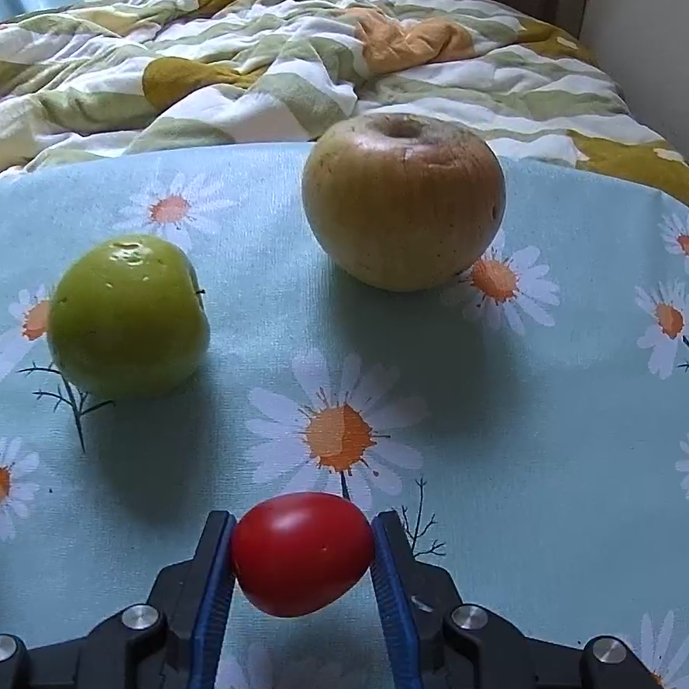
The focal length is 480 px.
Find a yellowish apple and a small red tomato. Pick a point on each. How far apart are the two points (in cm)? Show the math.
Yellowish apple: at (404, 198), depth: about 12.9 cm
Small red tomato: at (300, 551), depth: about 10.3 cm
Gap in the image plane: about 9.9 cm
Depth gap = 12.9 - 10.3 = 2.6 cm
Straight-line distance = sqrt(gap in the image plane^2 + depth gap^2) = sqrt(9.9^2 + 2.6^2) = 10.2 cm
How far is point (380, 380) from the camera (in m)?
0.166
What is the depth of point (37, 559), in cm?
14.2
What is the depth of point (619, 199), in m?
0.209
